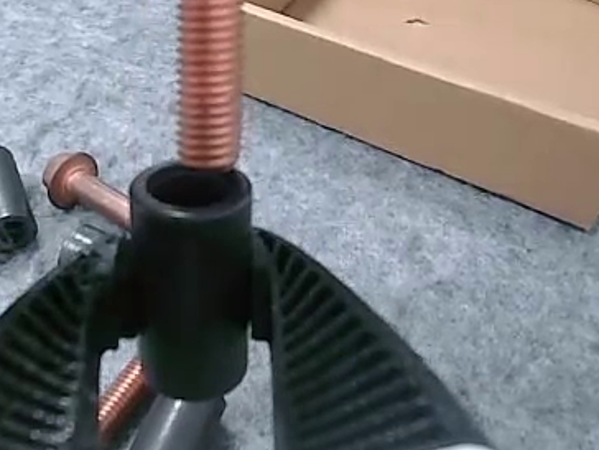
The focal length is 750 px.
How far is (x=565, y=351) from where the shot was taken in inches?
9.01

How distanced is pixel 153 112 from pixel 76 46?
55 mm

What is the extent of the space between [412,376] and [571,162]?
0.165 m

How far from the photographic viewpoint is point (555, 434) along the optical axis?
0.212m

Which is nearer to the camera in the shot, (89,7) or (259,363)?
(259,363)

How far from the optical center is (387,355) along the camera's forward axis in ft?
0.334

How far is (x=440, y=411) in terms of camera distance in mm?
93

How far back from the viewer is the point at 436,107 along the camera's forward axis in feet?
0.822

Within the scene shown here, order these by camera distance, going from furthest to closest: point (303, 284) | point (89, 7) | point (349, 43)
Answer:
1. point (89, 7)
2. point (349, 43)
3. point (303, 284)

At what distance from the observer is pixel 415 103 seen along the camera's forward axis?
0.253 meters

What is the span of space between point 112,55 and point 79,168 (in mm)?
79

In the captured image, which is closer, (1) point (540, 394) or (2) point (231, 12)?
(2) point (231, 12)

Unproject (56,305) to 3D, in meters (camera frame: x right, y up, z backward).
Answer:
(-0.035, -0.012, -0.107)

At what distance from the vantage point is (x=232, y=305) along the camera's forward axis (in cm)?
12.3

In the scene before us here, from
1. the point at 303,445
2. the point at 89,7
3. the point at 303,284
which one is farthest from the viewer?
the point at 89,7

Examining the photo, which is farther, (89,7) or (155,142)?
(89,7)

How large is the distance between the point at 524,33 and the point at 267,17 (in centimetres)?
12.9

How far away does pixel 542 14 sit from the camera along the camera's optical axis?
33.7 cm

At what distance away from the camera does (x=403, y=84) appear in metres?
0.250

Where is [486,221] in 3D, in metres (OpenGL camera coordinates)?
(0.063, 0.001, -0.259)

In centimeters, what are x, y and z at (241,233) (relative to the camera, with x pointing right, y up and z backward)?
(-0.9, -0.1, -11.6)

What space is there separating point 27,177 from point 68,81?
0.053m

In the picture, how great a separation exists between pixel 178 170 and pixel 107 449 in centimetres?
10.8
